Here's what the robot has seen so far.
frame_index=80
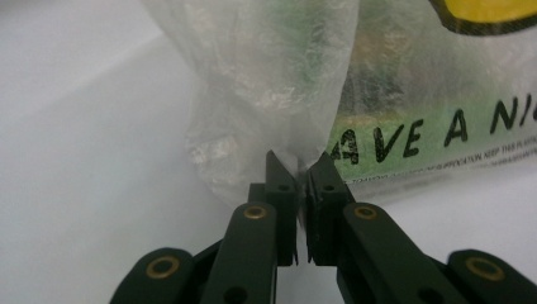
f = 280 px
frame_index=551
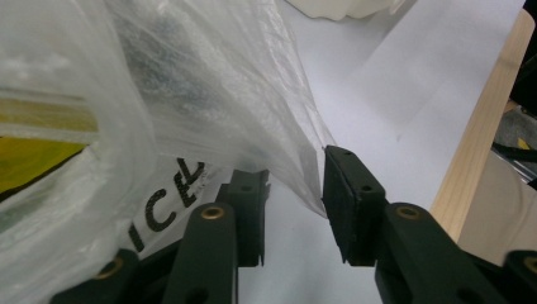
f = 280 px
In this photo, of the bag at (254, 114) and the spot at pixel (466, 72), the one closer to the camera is the bag at (254, 114).
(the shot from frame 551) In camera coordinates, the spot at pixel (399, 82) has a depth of 8 inches.
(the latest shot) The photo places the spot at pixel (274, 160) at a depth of 4 inches.
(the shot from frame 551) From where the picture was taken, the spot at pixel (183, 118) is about 4 inches away.
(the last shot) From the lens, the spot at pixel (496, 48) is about 11 inches away.
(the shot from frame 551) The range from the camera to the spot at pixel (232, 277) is 2 inches.
